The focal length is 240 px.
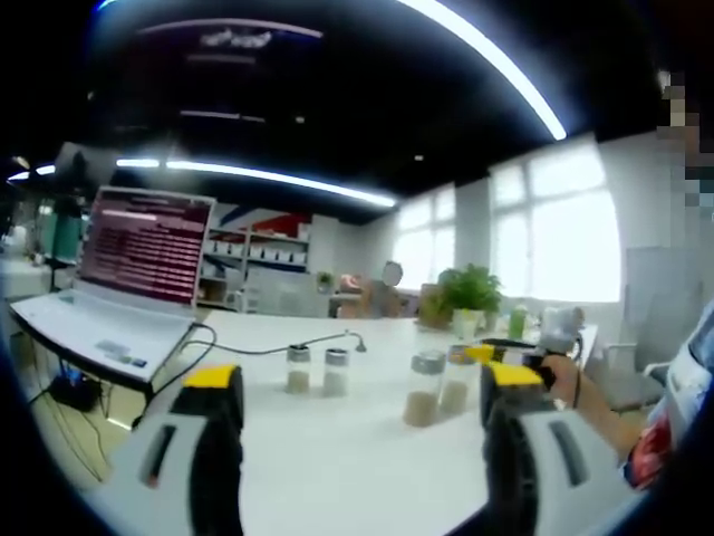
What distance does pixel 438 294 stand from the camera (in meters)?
1.196

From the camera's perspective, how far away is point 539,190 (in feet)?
6.747

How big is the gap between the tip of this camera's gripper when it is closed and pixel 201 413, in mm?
89

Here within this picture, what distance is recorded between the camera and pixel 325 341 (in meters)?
0.812

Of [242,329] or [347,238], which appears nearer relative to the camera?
[242,329]

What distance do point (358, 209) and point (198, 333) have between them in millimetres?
5388

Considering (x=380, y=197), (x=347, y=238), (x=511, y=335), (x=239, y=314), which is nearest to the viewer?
(x=511, y=335)

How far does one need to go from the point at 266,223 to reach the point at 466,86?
16.187 ft

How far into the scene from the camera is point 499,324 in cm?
121.4

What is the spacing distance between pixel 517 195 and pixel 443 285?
6.969 feet

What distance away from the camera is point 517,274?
231.3cm

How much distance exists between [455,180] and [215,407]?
3885 mm

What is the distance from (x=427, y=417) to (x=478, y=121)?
278.8 centimetres

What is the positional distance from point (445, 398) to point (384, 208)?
504.9cm

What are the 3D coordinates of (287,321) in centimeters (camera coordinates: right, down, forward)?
(-38.1, 28.0, 109.9)

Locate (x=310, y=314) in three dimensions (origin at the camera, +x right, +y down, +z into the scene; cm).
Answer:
(-38.1, 35.5, 162.4)

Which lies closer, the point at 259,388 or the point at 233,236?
the point at 259,388

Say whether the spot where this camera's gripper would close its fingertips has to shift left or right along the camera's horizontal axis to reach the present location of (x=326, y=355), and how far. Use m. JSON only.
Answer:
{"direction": "left", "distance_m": 0.068}

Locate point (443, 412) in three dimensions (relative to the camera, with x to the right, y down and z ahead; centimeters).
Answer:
(14.6, 27.0, 34.6)

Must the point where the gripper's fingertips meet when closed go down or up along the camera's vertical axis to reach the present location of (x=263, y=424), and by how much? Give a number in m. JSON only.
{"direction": "down", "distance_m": 0.186}

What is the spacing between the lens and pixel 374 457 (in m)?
0.225

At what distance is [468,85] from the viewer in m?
1.537

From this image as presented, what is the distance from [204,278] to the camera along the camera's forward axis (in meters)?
4.334

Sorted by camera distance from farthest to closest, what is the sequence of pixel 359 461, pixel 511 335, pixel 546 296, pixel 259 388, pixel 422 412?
1. pixel 546 296
2. pixel 511 335
3. pixel 259 388
4. pixel 422 412
5. pixel 359 461

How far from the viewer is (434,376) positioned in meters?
0.311

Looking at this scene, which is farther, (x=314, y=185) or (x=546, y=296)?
(x=314, y=185)

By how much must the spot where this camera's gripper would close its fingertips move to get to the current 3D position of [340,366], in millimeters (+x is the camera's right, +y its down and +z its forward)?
(-40, 140, 282)
